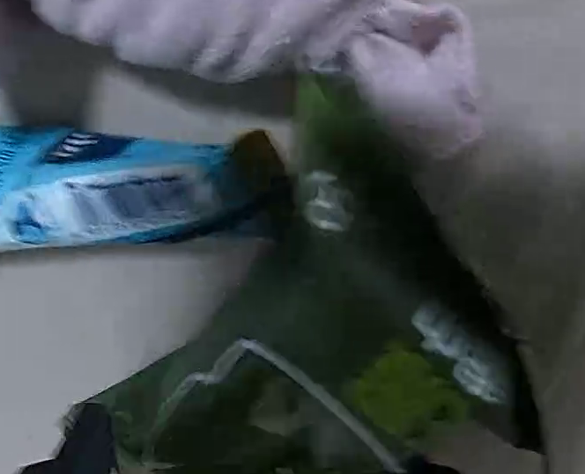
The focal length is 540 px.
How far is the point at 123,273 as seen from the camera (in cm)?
12.7

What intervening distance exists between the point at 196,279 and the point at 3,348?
2.80 inches

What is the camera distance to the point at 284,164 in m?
0.108

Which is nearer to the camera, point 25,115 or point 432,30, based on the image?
point 432,30

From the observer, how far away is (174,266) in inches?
4.83

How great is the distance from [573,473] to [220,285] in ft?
0.332

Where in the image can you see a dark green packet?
(313,383)

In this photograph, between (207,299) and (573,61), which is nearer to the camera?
(573,61)

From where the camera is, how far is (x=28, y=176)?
0.342ft

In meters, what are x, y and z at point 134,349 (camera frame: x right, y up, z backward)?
(-0.040, -0.029, -0.131)

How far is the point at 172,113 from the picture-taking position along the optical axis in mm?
115

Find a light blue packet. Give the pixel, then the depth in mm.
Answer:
[40, 200], 104 mm

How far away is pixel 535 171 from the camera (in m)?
0.102

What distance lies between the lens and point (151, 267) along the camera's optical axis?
124 mm

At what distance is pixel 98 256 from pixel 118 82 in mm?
43

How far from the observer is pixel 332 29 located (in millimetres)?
80

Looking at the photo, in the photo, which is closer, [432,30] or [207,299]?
[432,30]

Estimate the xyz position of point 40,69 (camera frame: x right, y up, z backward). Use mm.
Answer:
(-61, 43, -119)
